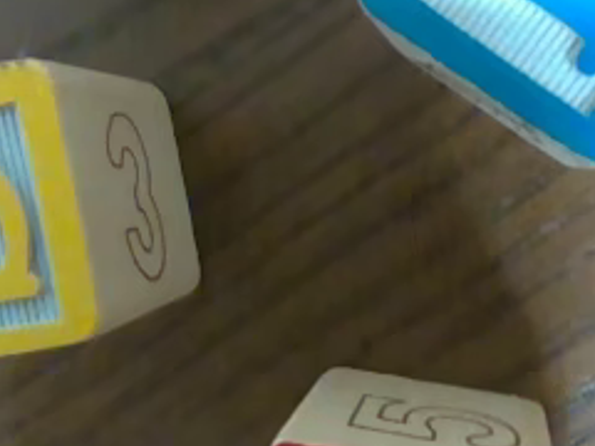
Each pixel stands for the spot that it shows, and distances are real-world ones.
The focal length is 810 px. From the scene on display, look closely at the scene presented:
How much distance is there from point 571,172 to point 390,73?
2.7cm

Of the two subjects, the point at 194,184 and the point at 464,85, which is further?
the point at 194,184

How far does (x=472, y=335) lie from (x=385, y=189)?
0.075 feet

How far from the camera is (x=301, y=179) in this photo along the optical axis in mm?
111

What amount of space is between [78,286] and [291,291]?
0.111 feet

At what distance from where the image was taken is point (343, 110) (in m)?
0.109

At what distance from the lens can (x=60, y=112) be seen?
86mm

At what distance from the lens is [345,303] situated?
0.111 m

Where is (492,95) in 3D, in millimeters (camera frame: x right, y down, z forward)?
(19, -12, 76)

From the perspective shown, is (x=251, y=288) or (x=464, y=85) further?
(x=251, y=288)

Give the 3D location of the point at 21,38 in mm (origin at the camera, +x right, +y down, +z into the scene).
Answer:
(-38, -26, 118)

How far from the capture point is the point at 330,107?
0.358 ft

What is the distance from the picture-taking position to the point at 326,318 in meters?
0.111

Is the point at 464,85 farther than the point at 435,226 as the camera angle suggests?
No

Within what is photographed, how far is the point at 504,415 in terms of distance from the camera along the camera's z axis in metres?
0.098

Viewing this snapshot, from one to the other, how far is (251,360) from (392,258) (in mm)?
24

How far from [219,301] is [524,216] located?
43 mm

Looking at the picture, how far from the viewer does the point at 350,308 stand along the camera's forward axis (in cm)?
11.0

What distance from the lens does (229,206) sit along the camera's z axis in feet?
0.372

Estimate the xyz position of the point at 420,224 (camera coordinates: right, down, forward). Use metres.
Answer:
(0.017, 0.000, 0.108)

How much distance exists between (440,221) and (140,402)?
5.0 cm
